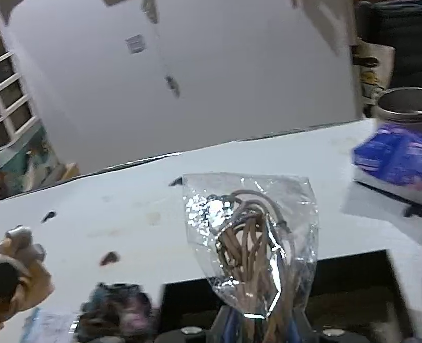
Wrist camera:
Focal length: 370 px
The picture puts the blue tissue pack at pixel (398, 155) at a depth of 0.40 m.
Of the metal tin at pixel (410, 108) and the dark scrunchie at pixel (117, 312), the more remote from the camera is the metal tin.
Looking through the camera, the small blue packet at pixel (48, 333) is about 0.39 m away.
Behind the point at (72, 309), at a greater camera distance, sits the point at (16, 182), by 0.75 m.
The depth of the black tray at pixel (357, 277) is 0.29 m.
